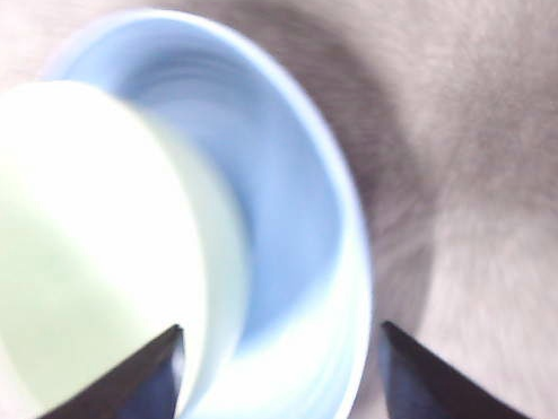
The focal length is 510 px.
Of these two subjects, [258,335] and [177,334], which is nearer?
[177,334]

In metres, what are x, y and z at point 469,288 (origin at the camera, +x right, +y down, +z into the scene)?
(0.060, 0.025, 0.160)

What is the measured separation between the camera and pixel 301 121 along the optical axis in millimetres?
179

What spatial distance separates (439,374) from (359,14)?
4.78 inches

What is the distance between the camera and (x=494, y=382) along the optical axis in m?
0.159

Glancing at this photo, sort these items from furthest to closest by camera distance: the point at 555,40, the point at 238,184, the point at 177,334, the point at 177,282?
the point at 177,282 > the point at 238,184 > the point at 555,40 > the point at 177,334

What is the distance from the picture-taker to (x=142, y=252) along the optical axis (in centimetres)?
23.5

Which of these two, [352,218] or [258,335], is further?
[258,335]

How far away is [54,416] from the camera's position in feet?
0.265

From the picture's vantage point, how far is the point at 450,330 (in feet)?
0.540

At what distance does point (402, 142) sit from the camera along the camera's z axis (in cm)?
16.6

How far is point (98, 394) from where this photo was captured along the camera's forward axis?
88 millimetres

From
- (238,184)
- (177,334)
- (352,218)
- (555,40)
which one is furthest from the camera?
(238,184)

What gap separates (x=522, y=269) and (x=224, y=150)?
11.6cm

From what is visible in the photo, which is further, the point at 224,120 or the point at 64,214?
the point at 64,214

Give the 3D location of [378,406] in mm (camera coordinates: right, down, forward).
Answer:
(36, 71, 183)

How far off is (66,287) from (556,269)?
201 millimetres

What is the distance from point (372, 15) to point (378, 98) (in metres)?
0.027

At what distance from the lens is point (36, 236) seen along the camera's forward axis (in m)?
0.232

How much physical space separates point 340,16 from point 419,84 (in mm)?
37

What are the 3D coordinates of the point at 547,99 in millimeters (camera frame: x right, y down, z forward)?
(74, -30, 142)

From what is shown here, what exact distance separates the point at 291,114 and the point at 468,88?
0.195 feet

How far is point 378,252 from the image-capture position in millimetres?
175
